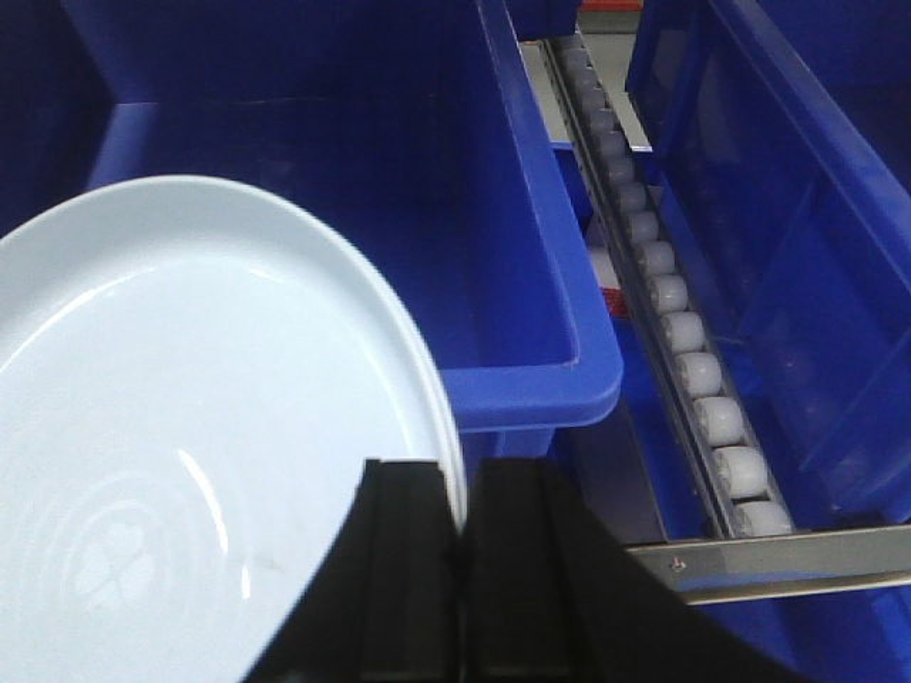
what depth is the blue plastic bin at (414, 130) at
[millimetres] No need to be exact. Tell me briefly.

Approximately 627 mm.

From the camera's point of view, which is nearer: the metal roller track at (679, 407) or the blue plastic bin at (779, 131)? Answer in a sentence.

The blue plastic bin sits closer.

